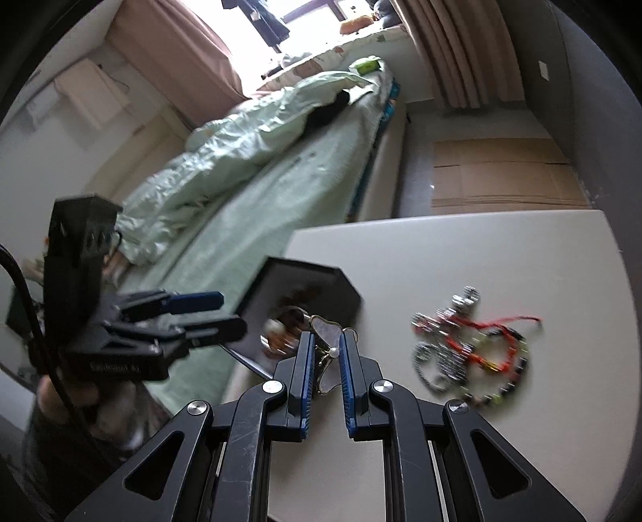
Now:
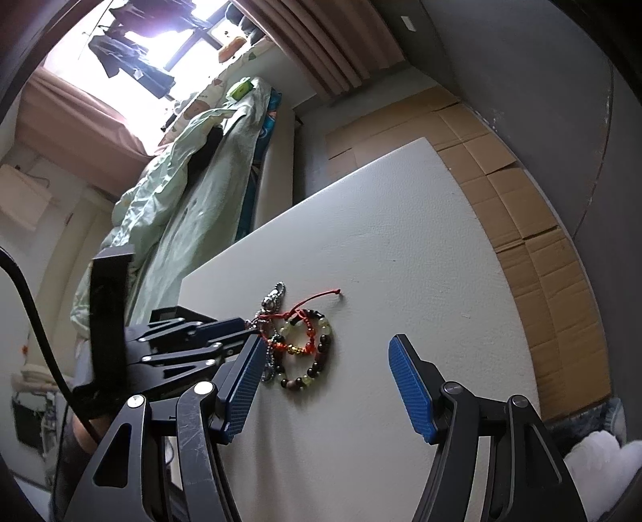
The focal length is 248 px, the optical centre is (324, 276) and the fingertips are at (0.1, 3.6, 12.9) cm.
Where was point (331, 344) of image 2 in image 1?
[525, 370]
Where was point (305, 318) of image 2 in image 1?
[508, 336]
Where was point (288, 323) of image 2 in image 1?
[483, 335]
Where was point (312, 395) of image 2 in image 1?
[494, 416]
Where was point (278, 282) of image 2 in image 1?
[471, 288]
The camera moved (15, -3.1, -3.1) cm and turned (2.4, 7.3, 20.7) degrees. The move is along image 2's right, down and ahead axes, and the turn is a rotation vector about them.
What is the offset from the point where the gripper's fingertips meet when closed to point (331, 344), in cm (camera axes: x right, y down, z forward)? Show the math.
In image 1: (525, 370)
Lens distortion: too large to triangulate
Depth ≈ 18.5 cm
Right of the camera = (x - centre x) · depth / focal length = (331 - 324) · 18.5 / 248 = 0.5 cm
Down from the camera = (y - centre y) · depth / focal length = (344 - 276) · 18.5 / 248 = 5.1 cm
From the fingertips = (right, down, depth) - fingertips = (0.5, 5.1, 18.5) - (0.1, 3.6, 12.9) = (0.4, 1.5, 5.6) cm
Between the fingers? no
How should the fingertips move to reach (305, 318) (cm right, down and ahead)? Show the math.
In image 1: (508, 336)
Lens distortion: too large to triangulate
Depth ≈ 19.8 cm
Right of the camera = (x - centre x) · depth / focal length = (305 - 324) · 19.8 / 248 = -1.5 cm
Down from the camera = (y - centre y) · depth / focal length = (318 - 276) · 19.8 / 248 = 3.4 cm
From the fingertips = (right, down, depth) - fingertips = (-1.5, 3.4, 19.8) - (0.1, 3.6, 12.9) = (-1.6, -0.2, 6.9) cm
Between the fingers? no
